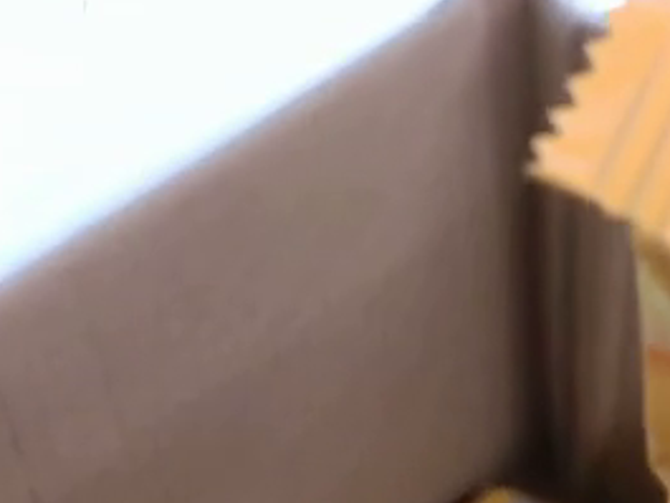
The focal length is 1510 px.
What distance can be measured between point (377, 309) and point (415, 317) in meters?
0.019

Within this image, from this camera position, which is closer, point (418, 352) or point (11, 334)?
point (11, 334)

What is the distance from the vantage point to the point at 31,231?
1.127ft

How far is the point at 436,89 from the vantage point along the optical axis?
0.408 meters

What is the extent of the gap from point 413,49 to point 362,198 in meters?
0.042

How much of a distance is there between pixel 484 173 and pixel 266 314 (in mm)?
84

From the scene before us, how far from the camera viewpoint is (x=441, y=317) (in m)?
0.452

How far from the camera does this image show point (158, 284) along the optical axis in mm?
361

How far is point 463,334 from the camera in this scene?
1.521 feet

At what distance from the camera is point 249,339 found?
39.3cm

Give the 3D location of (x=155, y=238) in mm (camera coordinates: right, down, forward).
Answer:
(-42, -3, 354)

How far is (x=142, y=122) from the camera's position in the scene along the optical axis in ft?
1.152

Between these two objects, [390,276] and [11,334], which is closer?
[11,334]

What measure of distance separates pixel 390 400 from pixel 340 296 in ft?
0.171

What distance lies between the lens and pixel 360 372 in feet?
1.423

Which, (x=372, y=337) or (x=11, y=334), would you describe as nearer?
(x=11, y=334)

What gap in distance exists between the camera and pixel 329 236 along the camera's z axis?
400 millimetres

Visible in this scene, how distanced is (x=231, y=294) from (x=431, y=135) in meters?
0.075

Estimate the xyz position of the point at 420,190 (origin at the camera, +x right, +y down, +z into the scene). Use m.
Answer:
(0.024, -0.017, 0.421)

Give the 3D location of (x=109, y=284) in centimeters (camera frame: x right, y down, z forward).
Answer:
(-5.2, 0.8, 35.0)

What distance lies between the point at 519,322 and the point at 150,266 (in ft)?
0.537
